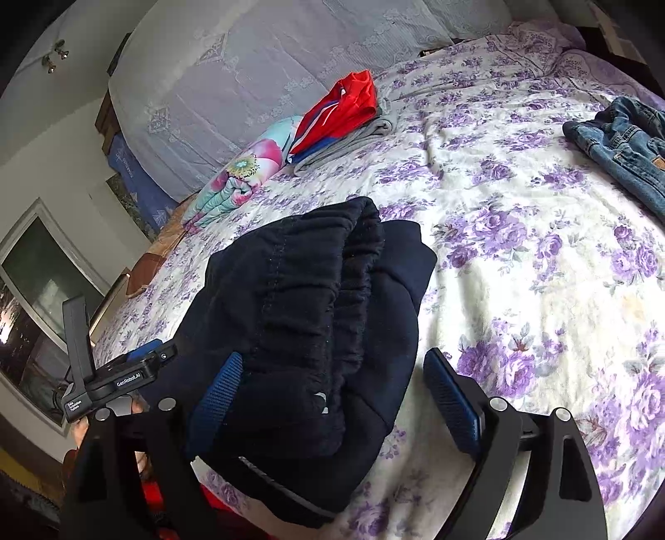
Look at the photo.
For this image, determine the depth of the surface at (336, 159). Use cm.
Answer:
Roughly 47.5cm.
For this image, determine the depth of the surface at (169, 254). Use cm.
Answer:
Roughly 79.6cm.
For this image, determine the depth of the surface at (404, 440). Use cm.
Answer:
Roughly 9.6cm.
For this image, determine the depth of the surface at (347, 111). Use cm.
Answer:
Roughly 40.8cm.
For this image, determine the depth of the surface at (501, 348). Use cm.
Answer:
Roughly 9.8cm.
